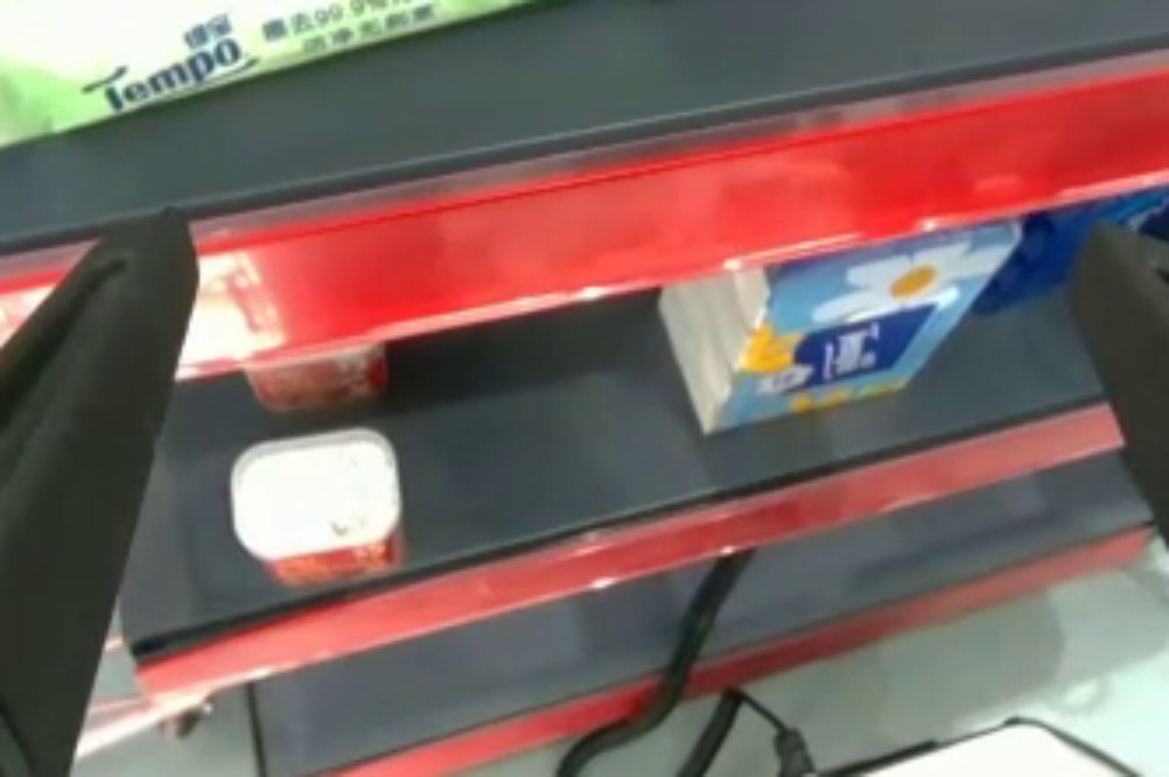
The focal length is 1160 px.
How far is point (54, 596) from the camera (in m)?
0.092
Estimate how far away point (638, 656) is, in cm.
104.8
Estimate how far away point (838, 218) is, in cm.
33.7
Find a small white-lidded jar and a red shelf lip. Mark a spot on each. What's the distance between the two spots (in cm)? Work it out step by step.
Small white-lidded jar: pixel (320, 481), depth ≈ 61.1 cm
Red shelf lip: pixel (505, 239), depth ≈ 31.1 cm
Offset across the image ≈ 15.9 cm
Depth offset = 61.1 - 31.1 = 30.0 cm
Straight-line distance = √(offset across the image² + depth offset²) = √(15.9² + 30.0²) = 34.0 cm
